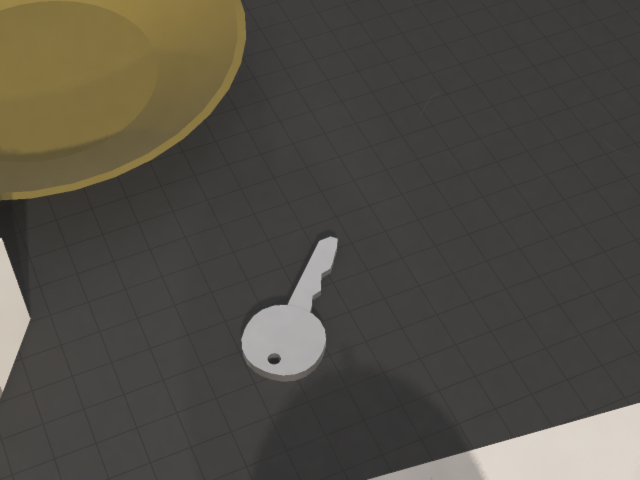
Input: Determine whether the key at (291, 326) is located at a distance greater than 50 centimetres from the camera.
Output: no
Input: Work out how far the spot at pixel (22, 190) is from the key at (291, 326). Report lengths in cm. No need to be exact. Tell me briefly.
Output: approx 10 centimetres
Input: If I'm looking through this camera, how far away is the spot at pixel (327, 354) (cm)? No need to be exact. Tell me briefly.
Output: 34 centimetres, roughly.
Input: whats closer to the camera the spot at pixel (22, 190) or the spot at pixel (488, 93)
Tell me briefly.
Output: Looks like the spot at pixel (22, 190).
Input: Does the spot at pixel (218, 94) lie beyond 20 centimetres of the camera?
Output: yes
